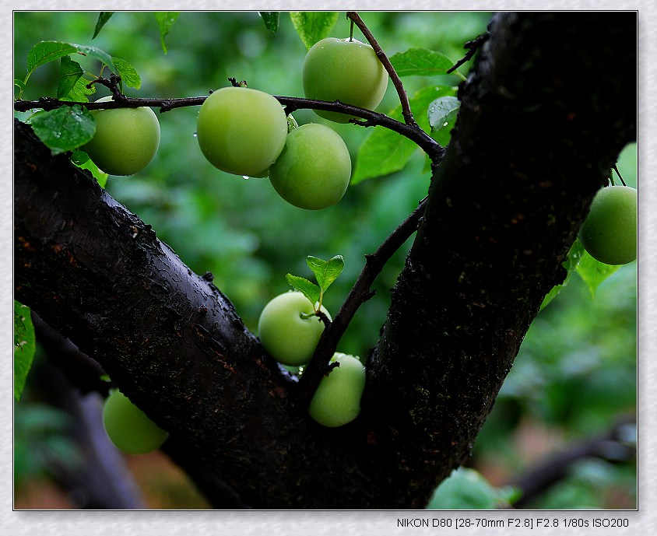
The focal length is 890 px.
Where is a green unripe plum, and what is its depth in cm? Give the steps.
Position in the image: (241, 130)
Edges: (203, 102), (277, 157)
Apparent size = sqrt((277 - 203)^2 + (157 - 102)^2) = 92 px
Actual size ≈ 4.1 cm
Depth = focal length * actual size / apparent size = 890 * 4.1 / 92 = 39.7 cm
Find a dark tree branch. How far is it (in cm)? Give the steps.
Position in the image: (285, 101)
Edges: (17, 101), (440, 148)
Apparent size = sqrt((440 - 17)^2 + (148 - 101)^2) = 426 px
Actual size ≈ 20.2 cm
Depth = focal length * actual size / apparent size = 890 * 20.2 / 426 = 42.2 cm
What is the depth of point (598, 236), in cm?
43.4
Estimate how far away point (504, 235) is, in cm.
38.1
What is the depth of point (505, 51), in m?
0.353
